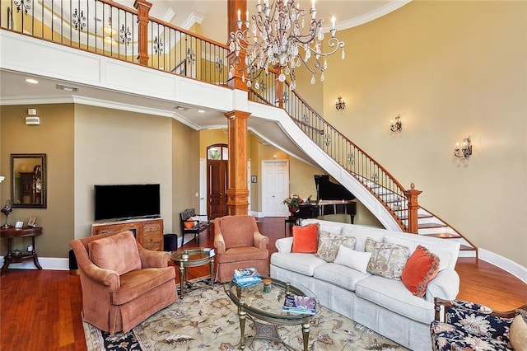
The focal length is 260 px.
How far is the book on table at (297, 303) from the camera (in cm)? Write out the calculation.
Opposite edges: (283, 303), (316, 306)
Physical size ≈ 28.5 cm
Size in the image = √((316 − 283)² + (306 − 303)²) = 33 px
Distance = focal length × physical size ÷ size in the image = 260 × 28.5 ÷ 33 = 224.5 cm
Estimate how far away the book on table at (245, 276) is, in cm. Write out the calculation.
Opposite edges: (233, 280), (261, 277)
Physical size ≈ 31.2 cm
Size in the image = √((261 − 233)² + (280 − 277)²) = 28 px
Distance = focal length × physical size ÷ size in the image = 260 × 31.2 ÷ 28 = 289.7 cm
